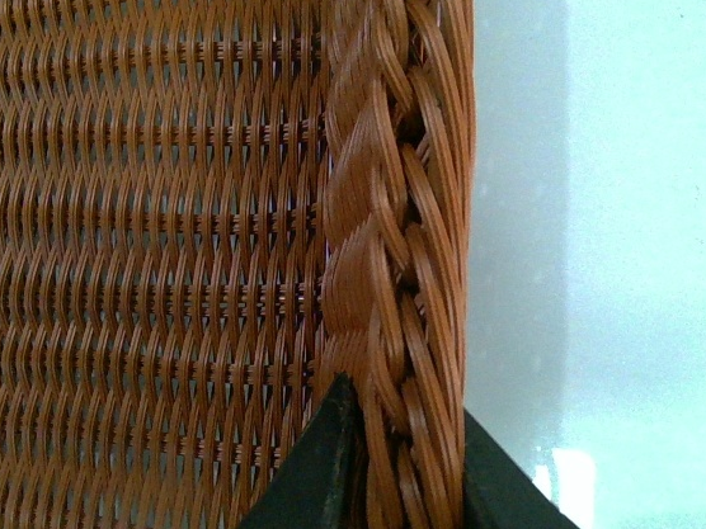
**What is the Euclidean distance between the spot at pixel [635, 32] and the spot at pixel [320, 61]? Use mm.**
90

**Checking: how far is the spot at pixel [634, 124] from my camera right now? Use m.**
0.144

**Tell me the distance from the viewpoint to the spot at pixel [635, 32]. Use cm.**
14.5

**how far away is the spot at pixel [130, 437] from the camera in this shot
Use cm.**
14.9

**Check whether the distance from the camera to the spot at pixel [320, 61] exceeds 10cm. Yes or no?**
Yes

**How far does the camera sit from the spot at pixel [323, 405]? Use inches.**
3.3

